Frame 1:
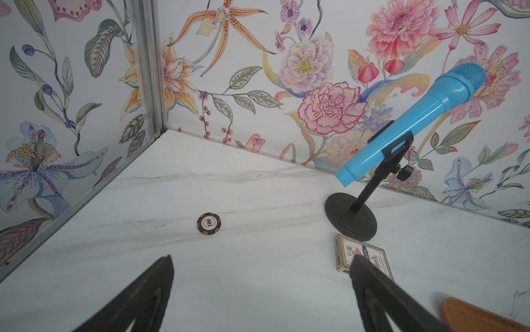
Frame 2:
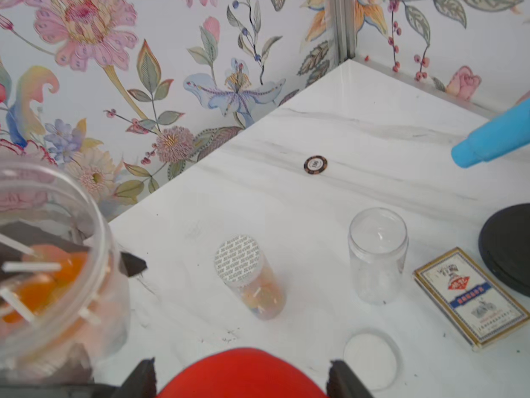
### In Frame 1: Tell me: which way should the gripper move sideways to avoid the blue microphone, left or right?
left

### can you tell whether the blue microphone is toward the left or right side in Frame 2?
right

